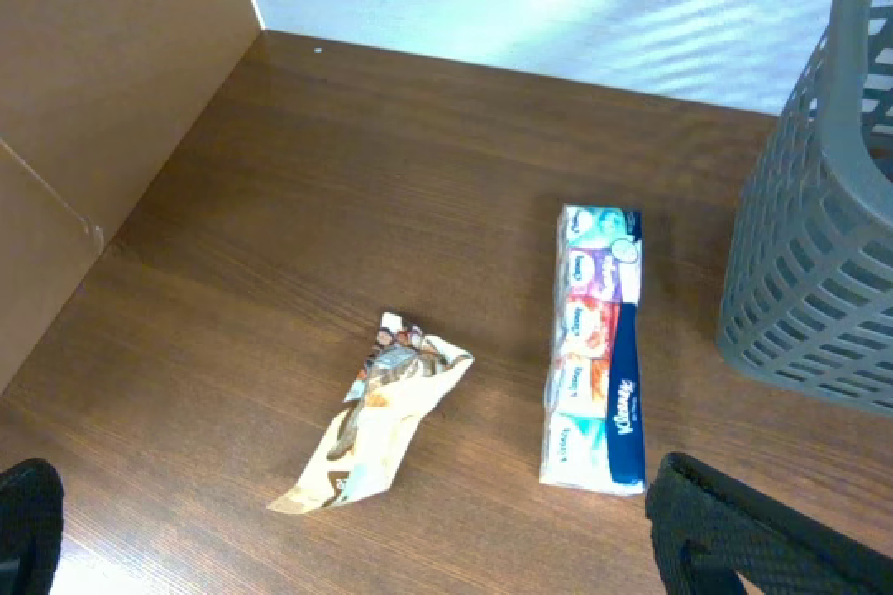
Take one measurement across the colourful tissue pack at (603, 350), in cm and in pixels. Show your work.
Actual size ≈ 6.7 cm
Edges: (553, 348), (636, 352)
Apparent size = √((636 - 553)² + (352 - 348)²) = 83 px
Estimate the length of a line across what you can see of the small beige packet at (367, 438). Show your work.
Actual size ≈ 17.5 cm
Edges: (327, 506), (429, 336)
Apparent size = √((429 - 327)² + (506 - 336)²) = 198 px
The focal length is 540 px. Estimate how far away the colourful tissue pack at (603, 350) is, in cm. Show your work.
Depth = focal length × actual size / apparent size = 540 × 6.7 / 83 = 43.6 cm
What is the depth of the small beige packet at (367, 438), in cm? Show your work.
Depth = focal length × actual size / apparent size = 540 × 17.5 / 198 = 47.7 cm
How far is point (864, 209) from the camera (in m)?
0.25
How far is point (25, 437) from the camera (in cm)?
56.4
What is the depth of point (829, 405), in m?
0.47
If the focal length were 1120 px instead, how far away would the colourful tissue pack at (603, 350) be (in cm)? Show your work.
Depth = focal length × actual size / apparent size = 1120 × 6.7 / 83 = 90.4 cm
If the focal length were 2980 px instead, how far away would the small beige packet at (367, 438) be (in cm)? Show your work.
Depth = focal length × actual size / apparent size = 2980 × 17.5 / 198 = 263.4 cm
